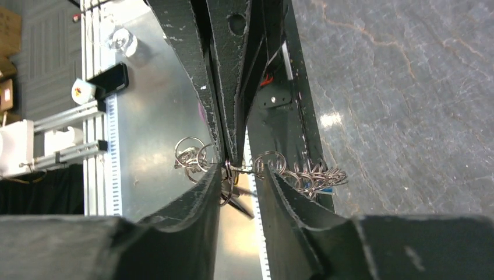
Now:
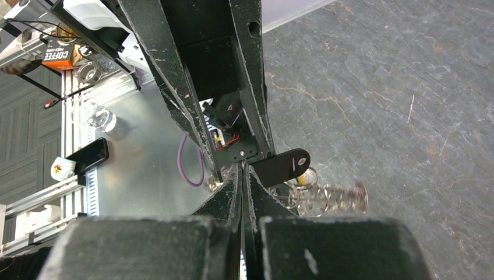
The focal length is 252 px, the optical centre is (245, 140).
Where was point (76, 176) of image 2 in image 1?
[96, 101]
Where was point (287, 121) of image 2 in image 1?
[333, 66]
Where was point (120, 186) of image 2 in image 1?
[139, 118]
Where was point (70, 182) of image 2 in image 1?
[91, 107]
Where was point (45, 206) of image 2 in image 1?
[68, 128]
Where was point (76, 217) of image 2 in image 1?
[96, 143]
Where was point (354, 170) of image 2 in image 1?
[405, 138]
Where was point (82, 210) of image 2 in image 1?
[103, 138]
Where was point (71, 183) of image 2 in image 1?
[91, 108]
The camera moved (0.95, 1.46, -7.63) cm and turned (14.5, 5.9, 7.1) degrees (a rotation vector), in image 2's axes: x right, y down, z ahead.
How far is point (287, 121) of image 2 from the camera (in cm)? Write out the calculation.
Match in image 1: (333, 66)
Lens distortion: small
Without the rotation = (333, 66) rotated by (-14.5, -5.9, -7.1) degrees = (296, 125)
Parallax in x = 296 - 287 = 9 px, too small to triangulate
Depth ≈ 61.5 cm
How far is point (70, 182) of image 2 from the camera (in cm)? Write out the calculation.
Match in image 1: (91, 107)
Lens distortion: small
Without the rotation = (91, 107) rotated by (-14.5, -5.9, -7.1) degrees = (52, 194)
Parallax in x = 52 - 70 = -18 px
Pixels from centre = 52 - 245 = -193 px
Depth = (focal length × move right - pixels from centre × move ahead) / parallax = (252 × 0.95 - (-193) × (-7.63)) / (-18) = (239.4 - 1472.59) / (-18) = -1233.19 / (-18) = 68.5 cm
